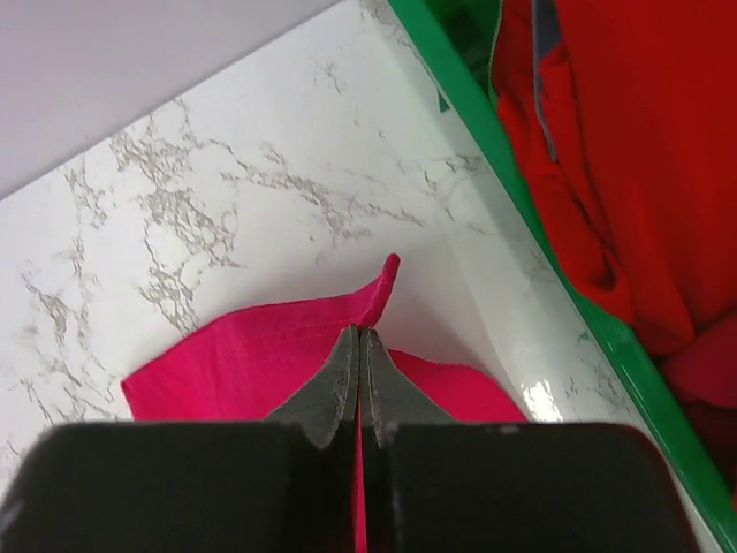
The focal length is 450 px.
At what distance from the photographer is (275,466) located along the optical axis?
0.107ft

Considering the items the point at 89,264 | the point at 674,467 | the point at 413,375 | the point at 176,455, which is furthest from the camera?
the point at 89,264

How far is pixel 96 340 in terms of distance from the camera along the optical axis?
26.5 centimetres

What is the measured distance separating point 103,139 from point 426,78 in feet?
0.65

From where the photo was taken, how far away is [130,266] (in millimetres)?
262

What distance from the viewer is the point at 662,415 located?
0.477 feet

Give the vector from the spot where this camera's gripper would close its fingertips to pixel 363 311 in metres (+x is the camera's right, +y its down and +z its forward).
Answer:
(0.000, -0.004, 0.074)

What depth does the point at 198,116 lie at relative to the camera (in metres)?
0.26

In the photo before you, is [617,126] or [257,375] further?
[257,375]

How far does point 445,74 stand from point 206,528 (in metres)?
0.17

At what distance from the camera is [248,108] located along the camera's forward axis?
0.826 ft

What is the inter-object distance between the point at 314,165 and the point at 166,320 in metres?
0.12

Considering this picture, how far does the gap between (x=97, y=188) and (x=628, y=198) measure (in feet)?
0.92

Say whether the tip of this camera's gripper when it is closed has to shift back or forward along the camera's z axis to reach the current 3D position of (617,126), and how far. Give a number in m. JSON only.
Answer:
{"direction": "back", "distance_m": 0.034}

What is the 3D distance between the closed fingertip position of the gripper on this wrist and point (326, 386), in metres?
0.05

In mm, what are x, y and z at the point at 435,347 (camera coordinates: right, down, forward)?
(34, 34, 223)

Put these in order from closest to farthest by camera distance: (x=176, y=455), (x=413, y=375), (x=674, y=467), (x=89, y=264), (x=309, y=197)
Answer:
1. (x=176, y=455)
2. (x=674, y=467)
3. (x=413, y=375)
4. (x=309, y=197)
5. (x=89, y=264)

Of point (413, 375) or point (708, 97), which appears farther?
point (413, 375)

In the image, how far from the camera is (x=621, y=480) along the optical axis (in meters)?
0.03

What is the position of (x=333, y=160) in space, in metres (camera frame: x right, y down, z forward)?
(-0.018, -0.062, 0.240)

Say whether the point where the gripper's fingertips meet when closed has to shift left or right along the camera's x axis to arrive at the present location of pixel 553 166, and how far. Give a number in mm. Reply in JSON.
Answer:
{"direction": "right", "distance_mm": 59}

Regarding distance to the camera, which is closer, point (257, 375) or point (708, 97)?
point (708, 97)

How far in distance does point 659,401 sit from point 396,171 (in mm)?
152

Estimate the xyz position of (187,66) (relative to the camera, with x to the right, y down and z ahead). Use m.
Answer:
(-0.098, -0.116, 0.245)

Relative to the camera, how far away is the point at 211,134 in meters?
0.26

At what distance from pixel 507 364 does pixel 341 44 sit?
188 mm

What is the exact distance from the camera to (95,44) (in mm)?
209
